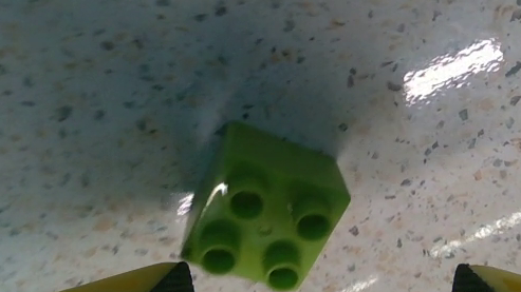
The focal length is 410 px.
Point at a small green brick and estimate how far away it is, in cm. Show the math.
Location: (265, 219)
Edge pixels: (237, 276), (297, 143)
Size in pixels = √((297 - 237)² + (276 - 143)²) = 146 px
Physical size ≈ 3.6 cm
Distance = focal length × physical size / size in pixels = 410 × 3.6 / 146 = 10.1 cm
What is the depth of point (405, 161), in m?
0.117
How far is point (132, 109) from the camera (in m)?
0.100
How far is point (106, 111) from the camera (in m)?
0.099
